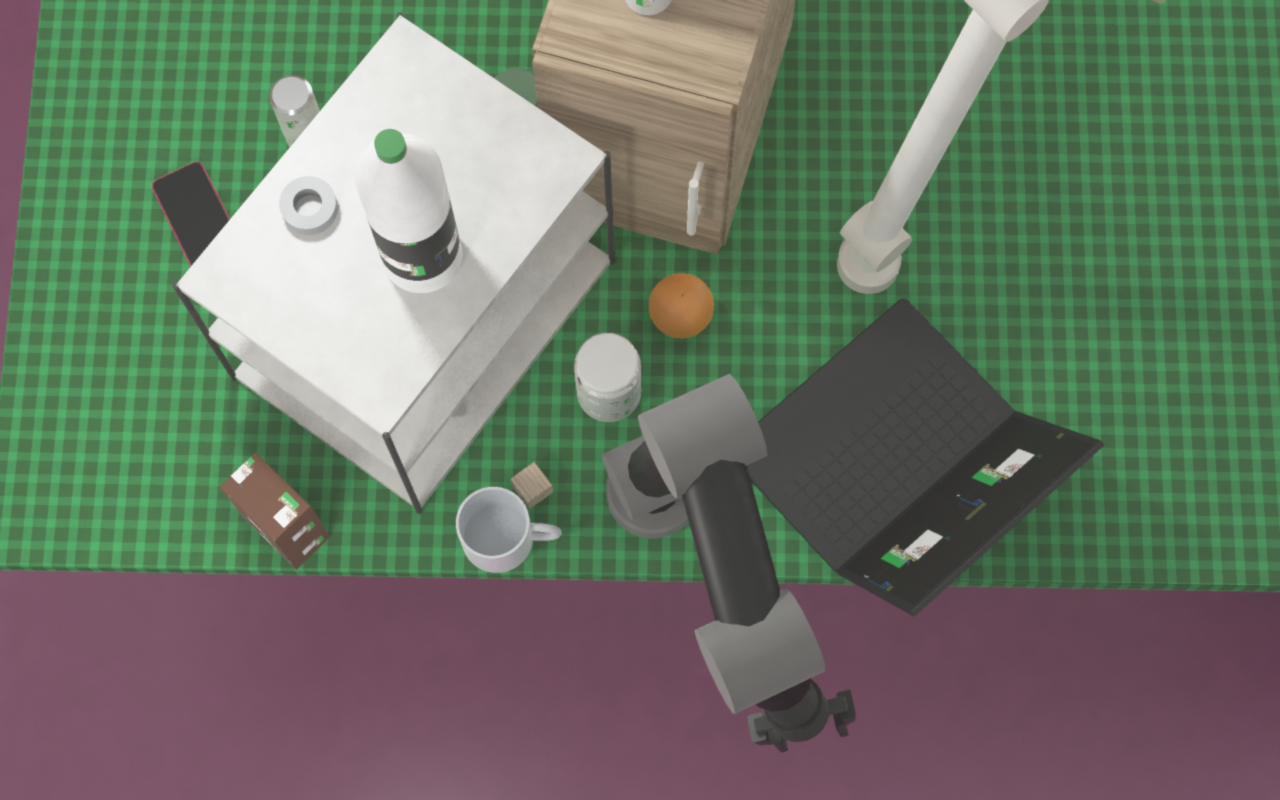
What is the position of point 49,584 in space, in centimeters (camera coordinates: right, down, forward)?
(-95.9, 29.9, 350.2)

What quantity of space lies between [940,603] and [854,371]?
915mm

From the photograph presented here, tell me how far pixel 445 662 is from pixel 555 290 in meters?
0.963

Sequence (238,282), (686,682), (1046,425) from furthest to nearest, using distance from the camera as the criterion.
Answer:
(686,682) > (1046,425) > (238,282)

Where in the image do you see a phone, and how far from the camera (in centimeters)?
(191, 208), 274.6 centimeters

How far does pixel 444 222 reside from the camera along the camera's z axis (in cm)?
221.3

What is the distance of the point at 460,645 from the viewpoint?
11.388 feet

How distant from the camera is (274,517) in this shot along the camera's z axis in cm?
247.5

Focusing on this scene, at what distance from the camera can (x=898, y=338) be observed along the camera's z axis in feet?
8.821

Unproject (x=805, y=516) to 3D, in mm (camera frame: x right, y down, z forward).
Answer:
(201, 142, 2625)

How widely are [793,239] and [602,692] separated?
1.009 m

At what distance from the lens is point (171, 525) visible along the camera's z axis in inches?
103.85

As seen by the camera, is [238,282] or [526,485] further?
[526,485]

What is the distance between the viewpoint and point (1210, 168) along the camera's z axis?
9.068 feet

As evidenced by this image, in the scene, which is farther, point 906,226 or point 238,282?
point 906,226

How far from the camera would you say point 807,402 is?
266.6 centimetres

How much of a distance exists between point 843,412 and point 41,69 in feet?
3.716

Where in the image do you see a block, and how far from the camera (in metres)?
(531, 485), 2.612 metres

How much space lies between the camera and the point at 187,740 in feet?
11.253
